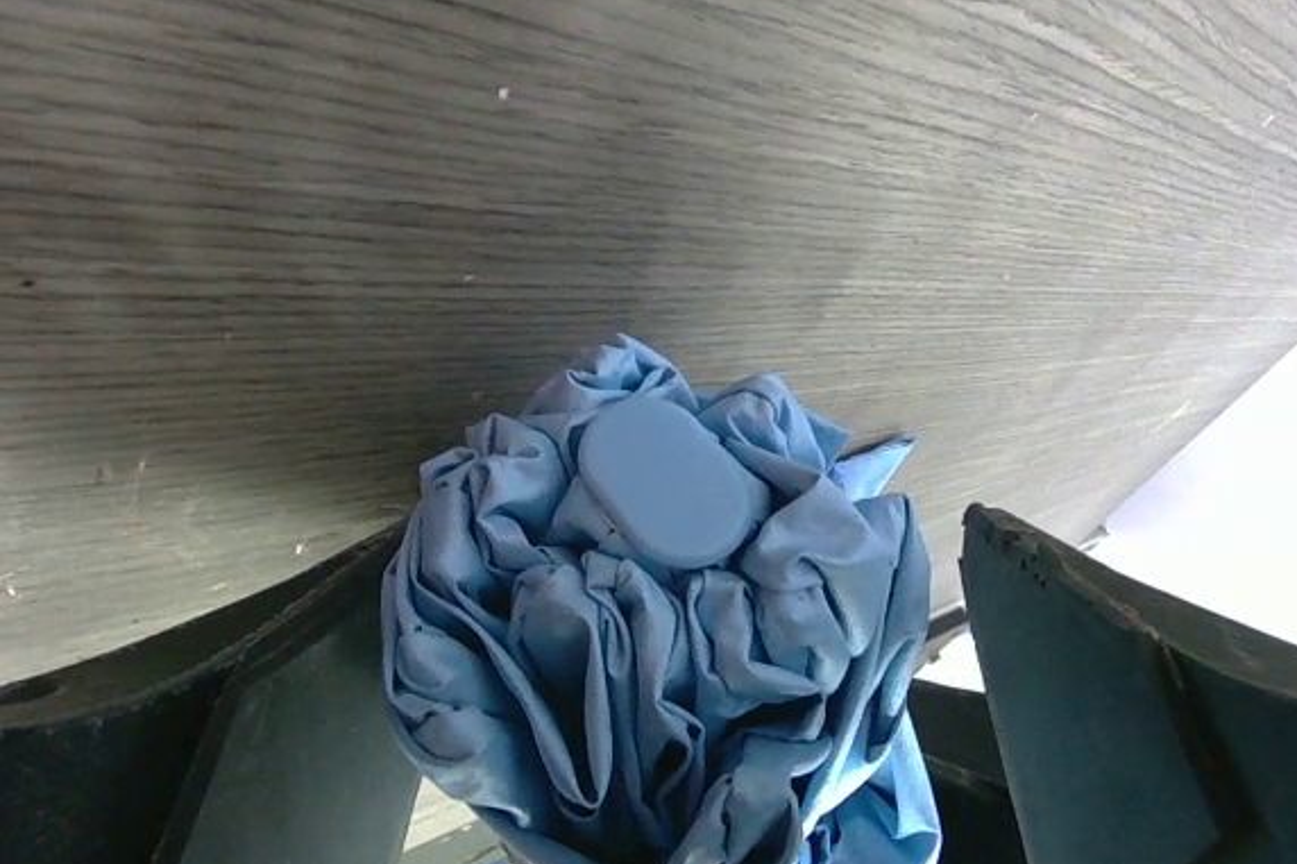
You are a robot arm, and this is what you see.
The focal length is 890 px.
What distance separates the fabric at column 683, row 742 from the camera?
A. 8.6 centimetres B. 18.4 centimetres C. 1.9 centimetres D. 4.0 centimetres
A
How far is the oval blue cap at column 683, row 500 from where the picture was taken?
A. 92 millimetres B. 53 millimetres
A
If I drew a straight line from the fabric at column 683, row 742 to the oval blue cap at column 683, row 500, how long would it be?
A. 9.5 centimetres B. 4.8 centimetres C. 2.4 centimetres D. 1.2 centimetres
C
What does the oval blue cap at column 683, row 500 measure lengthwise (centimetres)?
2.0 centimetres
